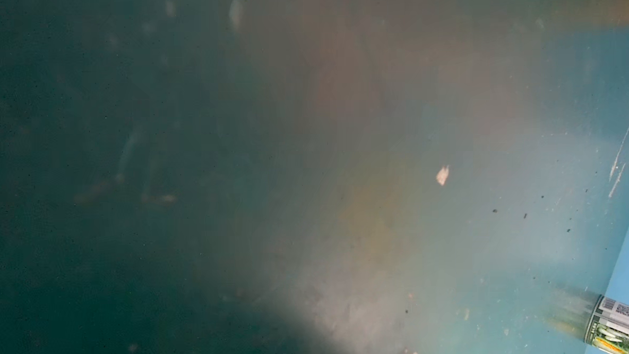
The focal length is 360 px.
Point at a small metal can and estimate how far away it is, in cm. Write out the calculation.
Position in the image: (617, 327)
Edges: (607, 352), (625, 305)
Span in the image = √((625 - 607)² + (352 - 305)²) = 50 px
Physical span ≈ 6.4 cm
Distance = focal length · physical span / span in the image = 360 · 6.4 / 50 = 46.1 cm
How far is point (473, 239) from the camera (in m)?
0.134
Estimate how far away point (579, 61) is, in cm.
16.2
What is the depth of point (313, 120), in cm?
6.8
